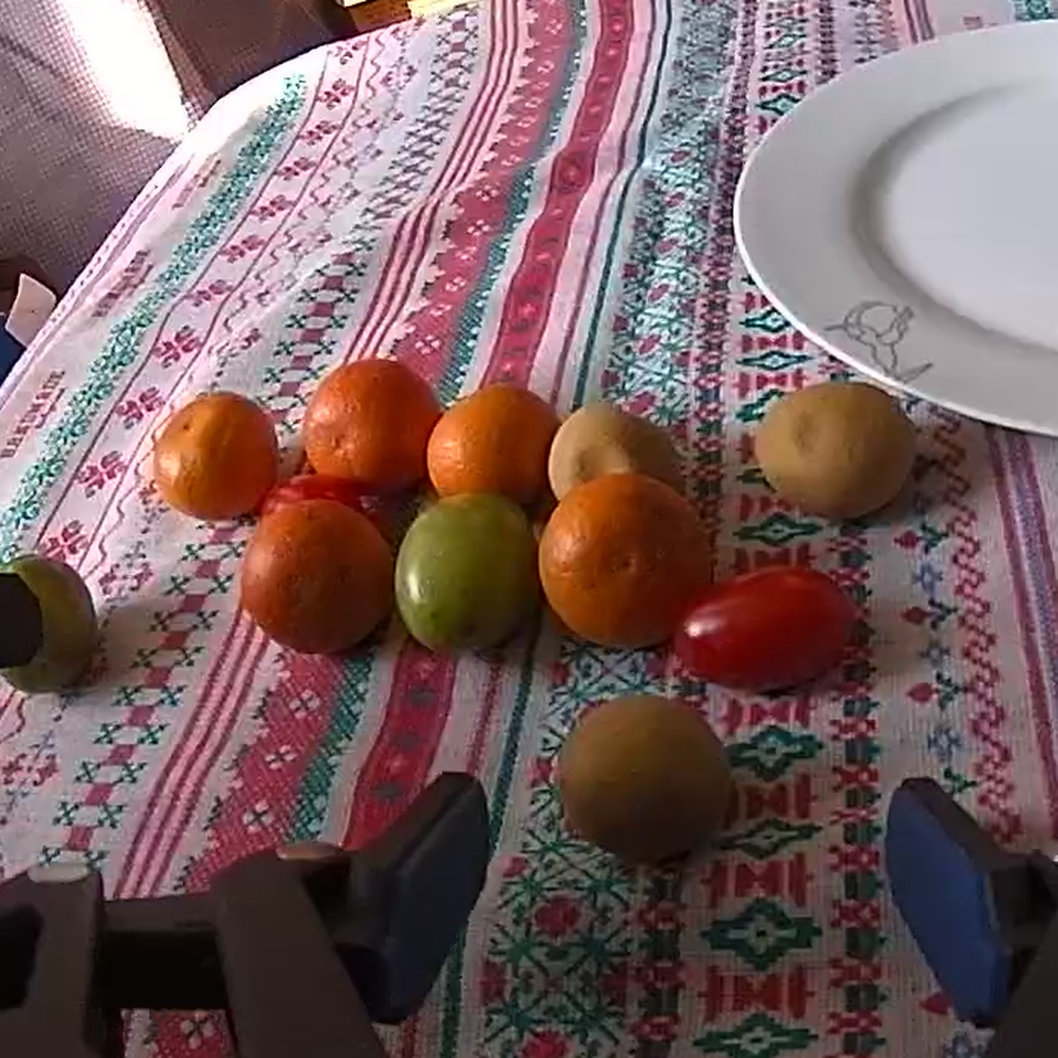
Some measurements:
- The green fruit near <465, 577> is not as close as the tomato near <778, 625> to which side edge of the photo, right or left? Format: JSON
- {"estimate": "right"}
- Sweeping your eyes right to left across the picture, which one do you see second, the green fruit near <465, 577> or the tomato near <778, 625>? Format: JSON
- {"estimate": "the green fruit"}
